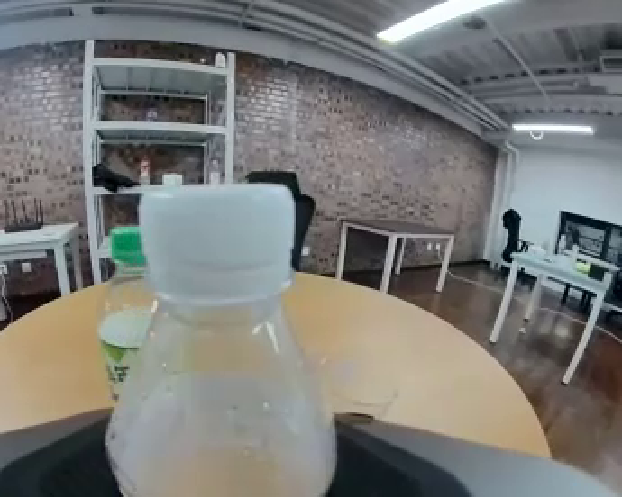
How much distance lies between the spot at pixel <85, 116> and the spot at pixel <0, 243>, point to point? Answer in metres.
0.96 metres or so.

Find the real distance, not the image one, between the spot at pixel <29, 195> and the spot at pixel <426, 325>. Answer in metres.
They're about 2.76 metres apart.

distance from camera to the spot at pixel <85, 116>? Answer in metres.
1.22 metres from the camera.

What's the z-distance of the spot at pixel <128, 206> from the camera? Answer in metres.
I'd estimate 1.99 metres.

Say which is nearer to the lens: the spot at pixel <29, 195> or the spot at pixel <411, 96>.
The spot at pixel <29, 195> is closest.

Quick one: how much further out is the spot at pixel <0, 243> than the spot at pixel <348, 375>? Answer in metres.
0.49 metres, approximately.

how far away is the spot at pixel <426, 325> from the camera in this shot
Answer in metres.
0.64 metres, roughly.

